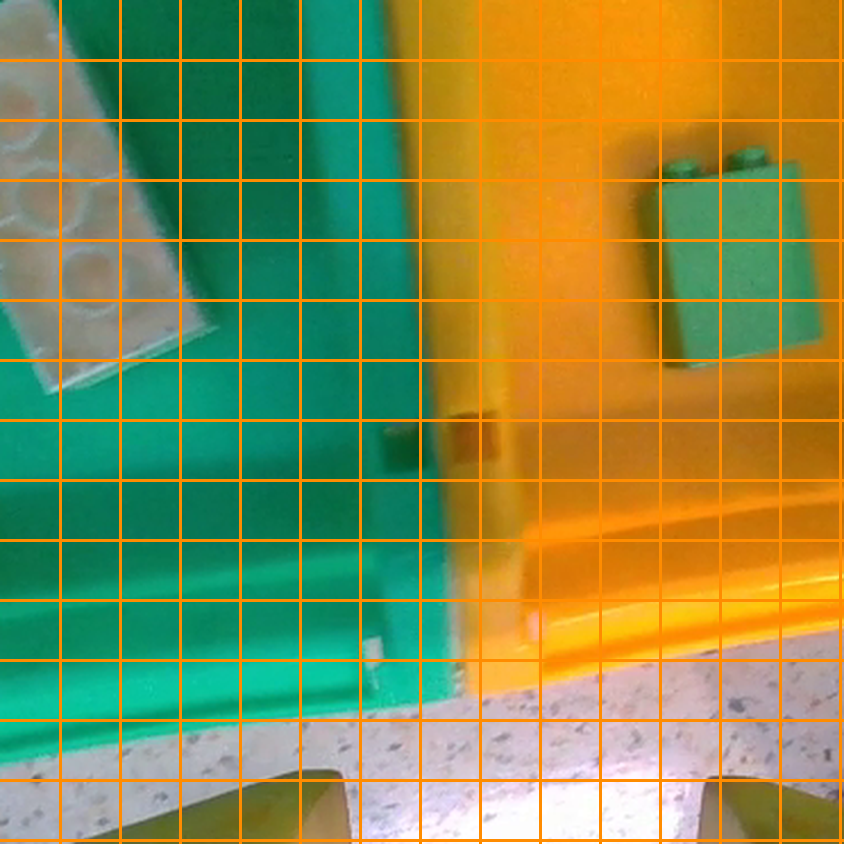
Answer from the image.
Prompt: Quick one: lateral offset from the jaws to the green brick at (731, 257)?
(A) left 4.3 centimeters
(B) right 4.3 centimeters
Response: (B) right 4.3 centimeters

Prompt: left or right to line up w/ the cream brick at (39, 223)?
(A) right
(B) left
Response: (B) left

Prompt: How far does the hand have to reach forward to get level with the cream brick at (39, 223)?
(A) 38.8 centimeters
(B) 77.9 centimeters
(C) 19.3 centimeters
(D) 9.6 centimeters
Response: (D) 9.6 centimeters

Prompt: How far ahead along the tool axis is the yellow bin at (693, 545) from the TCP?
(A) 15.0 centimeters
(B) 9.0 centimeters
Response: (B) 9.0 centimeters

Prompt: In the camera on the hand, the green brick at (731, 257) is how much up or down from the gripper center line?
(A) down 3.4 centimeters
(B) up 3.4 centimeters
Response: (B) up 3.4 centimeters

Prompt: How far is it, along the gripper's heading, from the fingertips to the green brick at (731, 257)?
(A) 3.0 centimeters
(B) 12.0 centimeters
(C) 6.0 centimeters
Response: (B) 12.0 centimeters

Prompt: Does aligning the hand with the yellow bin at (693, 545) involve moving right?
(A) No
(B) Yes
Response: (B) Yes

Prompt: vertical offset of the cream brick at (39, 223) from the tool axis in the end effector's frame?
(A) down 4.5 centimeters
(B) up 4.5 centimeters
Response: (B) up 4.5 centimeters

